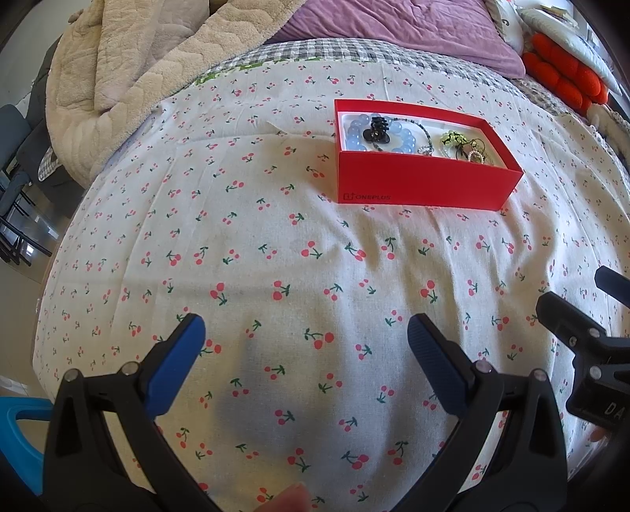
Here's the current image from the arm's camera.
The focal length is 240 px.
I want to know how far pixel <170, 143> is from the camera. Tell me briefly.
The z-distance from the camera to pixel <170, 143> is 11.8in.
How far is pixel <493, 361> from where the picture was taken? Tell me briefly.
The camera's distance to pixel <493, 361> comes out to 4.9in.
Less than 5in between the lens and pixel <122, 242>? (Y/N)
N
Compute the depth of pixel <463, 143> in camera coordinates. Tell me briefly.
By my estimate, pixel <463, 143> is 7.4in from the camera.
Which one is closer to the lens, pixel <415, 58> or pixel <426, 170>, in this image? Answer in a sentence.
Comparing how far pixel <415, 58> and pixel <426, 170> are from the camera, the nearer is pixel <426, 170>.
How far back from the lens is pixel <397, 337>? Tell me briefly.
The distance between the lens and pixel <397, 337> is 5.8in.
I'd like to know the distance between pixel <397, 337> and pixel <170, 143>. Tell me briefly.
The real-world distance between pixel <397, 337> and pixel <170, 143> is approximately 14.7in.
